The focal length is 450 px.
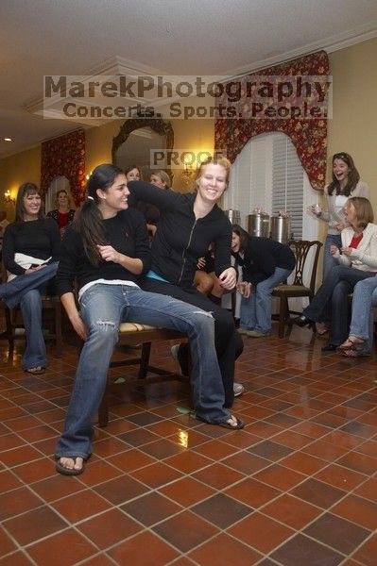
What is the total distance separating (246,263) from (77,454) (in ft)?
9.34

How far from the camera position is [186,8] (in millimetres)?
4023

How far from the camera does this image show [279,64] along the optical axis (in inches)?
199

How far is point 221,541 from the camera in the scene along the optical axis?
1.26 metres

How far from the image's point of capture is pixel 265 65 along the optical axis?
16.9 feet

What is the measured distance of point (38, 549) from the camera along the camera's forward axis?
1.21 meters

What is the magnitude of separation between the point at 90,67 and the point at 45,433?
4.96m

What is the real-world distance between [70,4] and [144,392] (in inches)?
139

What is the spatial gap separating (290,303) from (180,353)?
2.83m

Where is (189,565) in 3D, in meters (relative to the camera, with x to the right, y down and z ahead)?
(0.00, 0.73, 1.16)

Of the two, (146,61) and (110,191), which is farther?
(146,61)

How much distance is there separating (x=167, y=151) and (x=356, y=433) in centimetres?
530

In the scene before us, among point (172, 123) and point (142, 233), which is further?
point (172, 123)

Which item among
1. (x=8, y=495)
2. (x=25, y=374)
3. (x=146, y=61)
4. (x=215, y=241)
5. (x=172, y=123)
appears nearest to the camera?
(x=8, y=495)

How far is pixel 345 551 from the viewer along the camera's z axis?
1237 mm

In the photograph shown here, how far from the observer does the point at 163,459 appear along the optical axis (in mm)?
1738

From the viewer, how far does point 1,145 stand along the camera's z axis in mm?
10297

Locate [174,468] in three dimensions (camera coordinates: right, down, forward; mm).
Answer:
(-52, 685, 1673)

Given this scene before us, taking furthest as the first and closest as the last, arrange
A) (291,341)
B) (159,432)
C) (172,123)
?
(172,123), (291,341), (159,432)

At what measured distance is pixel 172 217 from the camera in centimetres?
231

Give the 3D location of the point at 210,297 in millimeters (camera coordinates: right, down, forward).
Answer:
(200, 135, 4176)

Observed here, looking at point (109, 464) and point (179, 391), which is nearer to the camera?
point (109, 464)

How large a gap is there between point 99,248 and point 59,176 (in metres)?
7.53
